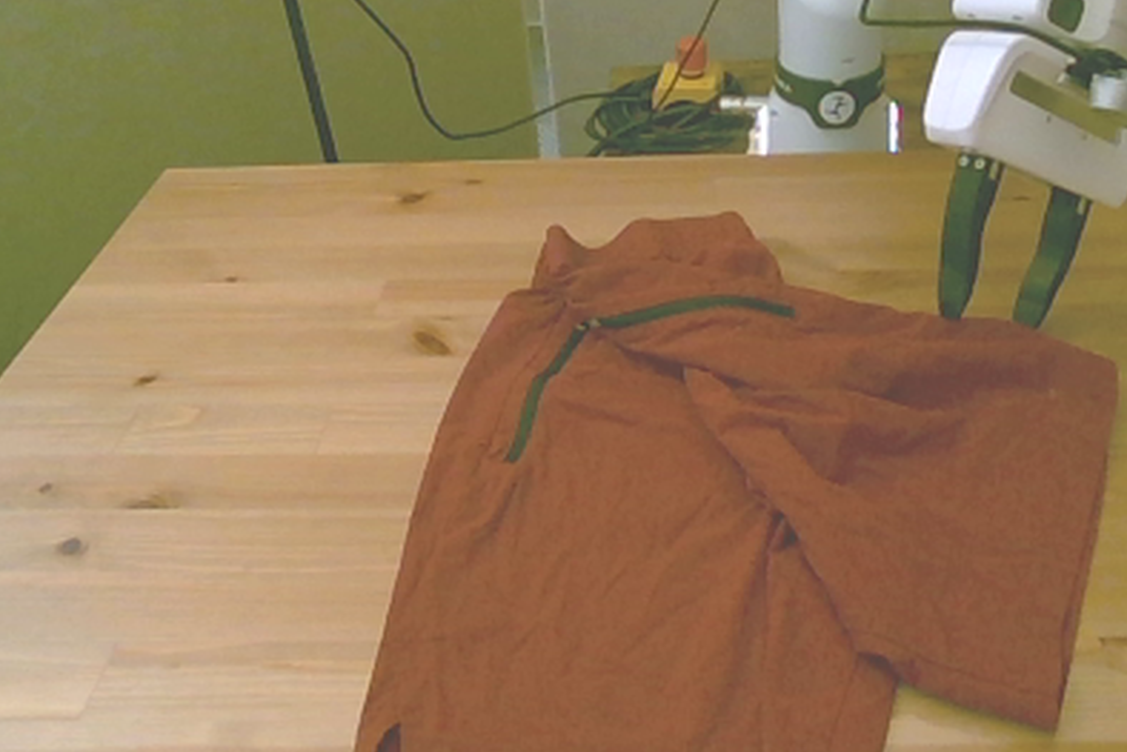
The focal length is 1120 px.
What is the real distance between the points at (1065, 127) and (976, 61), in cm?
9.4
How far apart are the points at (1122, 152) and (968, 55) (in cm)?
16.8
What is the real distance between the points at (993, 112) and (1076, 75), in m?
0.074
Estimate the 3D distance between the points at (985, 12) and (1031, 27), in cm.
2.9
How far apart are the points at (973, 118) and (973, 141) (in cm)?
1.5
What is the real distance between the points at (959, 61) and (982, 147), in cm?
5.2
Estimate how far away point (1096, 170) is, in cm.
73.4
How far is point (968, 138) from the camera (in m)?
0.650
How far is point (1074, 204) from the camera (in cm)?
73.8
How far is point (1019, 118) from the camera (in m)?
0.671
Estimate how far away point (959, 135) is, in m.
0.652
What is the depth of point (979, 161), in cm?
67.4
